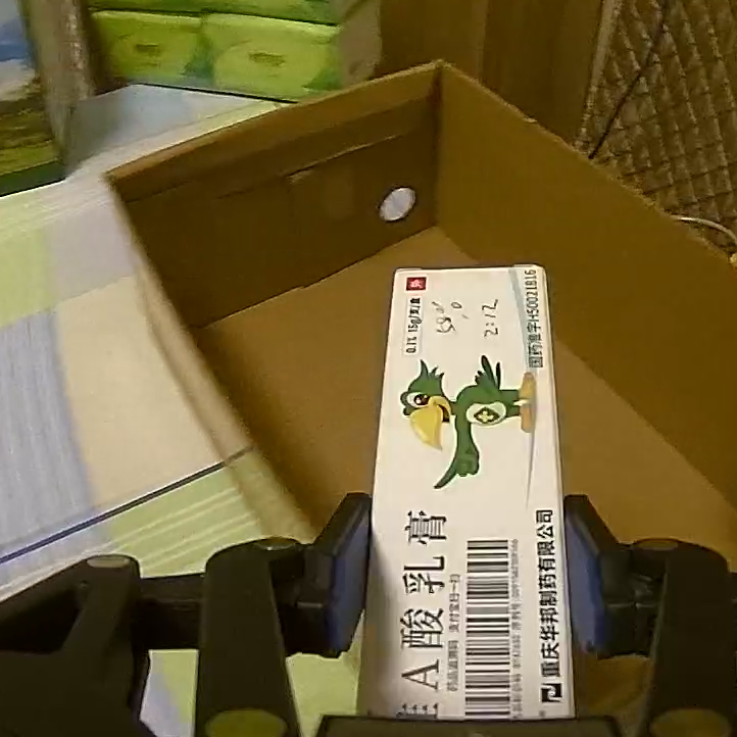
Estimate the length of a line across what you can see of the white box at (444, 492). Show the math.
True size ≈ 3.6 cm
Opposite edges: (374, 492), (561, 492)
Apparent size = 561 - 374 = 187 px
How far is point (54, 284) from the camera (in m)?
0.472
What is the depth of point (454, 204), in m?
0.499
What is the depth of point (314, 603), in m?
0.101
